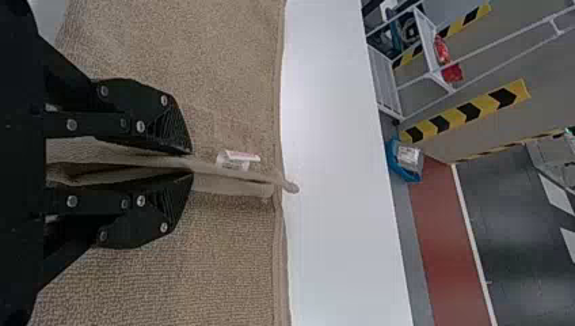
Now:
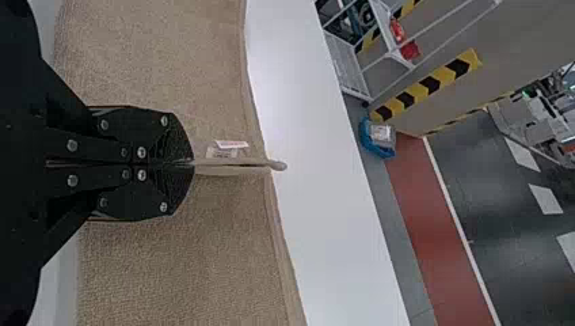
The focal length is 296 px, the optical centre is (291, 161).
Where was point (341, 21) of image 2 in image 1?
[382, 33]
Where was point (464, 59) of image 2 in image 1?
[511, 89]
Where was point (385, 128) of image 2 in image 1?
[414, 150]
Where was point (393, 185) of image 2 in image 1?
[414, 211]
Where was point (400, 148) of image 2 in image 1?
[427, 174]
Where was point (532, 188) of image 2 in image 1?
[563, 232]
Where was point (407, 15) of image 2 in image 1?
[453, 36]
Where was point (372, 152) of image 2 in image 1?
[396, 174]
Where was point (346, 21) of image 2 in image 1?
[387, 34]
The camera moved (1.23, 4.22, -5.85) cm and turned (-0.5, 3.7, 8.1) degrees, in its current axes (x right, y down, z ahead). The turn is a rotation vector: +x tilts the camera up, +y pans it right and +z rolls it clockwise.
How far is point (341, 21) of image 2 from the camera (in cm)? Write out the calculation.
Same point in image 1: (382, 33)
Lens distortion: small
Corrected for the turn = (382, 33) rotated by (0.5, -3.7, -8.1) degrees = (343, 22)
Shift in x = 343 − 341 = 2 px, too small to triangulate
Depth by eye ≈ 265.4 cm
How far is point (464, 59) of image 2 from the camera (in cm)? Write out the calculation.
Same point in image 1: (511, 89)
Lens distortion: small
Corrected for the turn = (511, 89) rotated by (0.5, -3.7, -8.1) degrees = (471, 62)
Shift in x = 471 − 464 = 7 px, too small to triangulate
Depth by eye ≈ 179.9 cm
